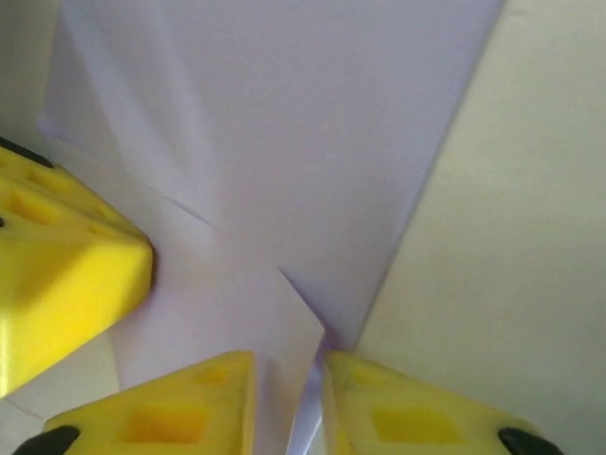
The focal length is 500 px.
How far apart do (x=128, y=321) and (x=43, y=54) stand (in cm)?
7.2

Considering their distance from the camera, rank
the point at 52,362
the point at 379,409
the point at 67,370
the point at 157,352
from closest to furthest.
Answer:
the point at 379,409 < the point at 52,362 < the point at 157,352 < the point at 67,370

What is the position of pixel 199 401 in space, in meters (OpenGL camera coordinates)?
(-0.015, -0.025, -0.072)

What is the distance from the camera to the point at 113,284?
10.6 cm

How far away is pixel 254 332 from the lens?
0.348 feet

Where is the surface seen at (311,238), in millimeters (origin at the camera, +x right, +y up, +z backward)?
(2, -2, -95)

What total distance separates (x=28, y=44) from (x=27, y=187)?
4.7 cm

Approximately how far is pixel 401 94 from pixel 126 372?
9.9cm

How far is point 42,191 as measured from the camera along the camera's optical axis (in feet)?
0.35

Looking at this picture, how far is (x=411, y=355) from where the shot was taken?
9.0 centimetres

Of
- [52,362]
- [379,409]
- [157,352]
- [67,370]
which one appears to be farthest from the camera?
[67,370]

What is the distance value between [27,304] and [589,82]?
0.323ft

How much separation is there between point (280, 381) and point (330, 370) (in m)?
0.03

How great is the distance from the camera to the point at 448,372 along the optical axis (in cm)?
8.7

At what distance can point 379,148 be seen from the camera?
85 millimetres

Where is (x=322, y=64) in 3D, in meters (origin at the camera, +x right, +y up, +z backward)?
(0.003, 0.029, -0.087)

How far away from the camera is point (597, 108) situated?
69mm

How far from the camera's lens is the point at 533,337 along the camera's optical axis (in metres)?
0.08

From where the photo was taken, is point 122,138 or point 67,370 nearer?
point 122,138

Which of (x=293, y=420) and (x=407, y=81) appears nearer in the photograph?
(x=407, y=81)

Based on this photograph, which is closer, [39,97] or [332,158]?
[332,158]

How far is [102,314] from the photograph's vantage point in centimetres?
10.6

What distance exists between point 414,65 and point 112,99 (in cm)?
7.1
